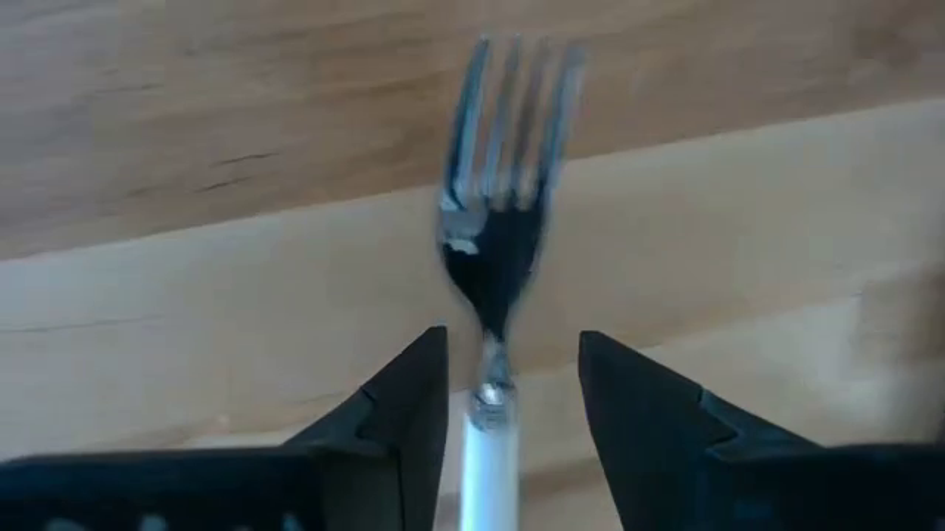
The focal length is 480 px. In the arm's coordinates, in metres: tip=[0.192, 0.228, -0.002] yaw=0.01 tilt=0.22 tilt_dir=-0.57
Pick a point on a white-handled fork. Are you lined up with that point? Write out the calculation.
White-handled fork: pixel (495, 295)
Going straight down, the gripper lands at: (521, 333)
Error right in the picture ≈ -0.007 m
Error up in the picture ≈ 0.013 m
Picture right, in the arm's axes = (cos(yaw), sin(yaw)) = (cos(0.01), sin(0.01)) = (1.000, 0.010)
Picture up, in the arm's axes = (-sin(yaw), cos(yaw)) = (-0.010, 1.000)
Move = error right * picture right + error up * picture up = -0.007 * (1.000, 0.010) + 0.013 * (-0.010, 1.000) = (-0.007, 0.013) m
Target = tip + move = (0.192, 0.228) + (-0.007, 0.013) = (0.185, 0.241) m
Distance to move = sqrt((-0.007)^2 + 0.013^2) = 0.015 m
Lined up (within 0.02 m)? 0.015 < 0.02, so yes
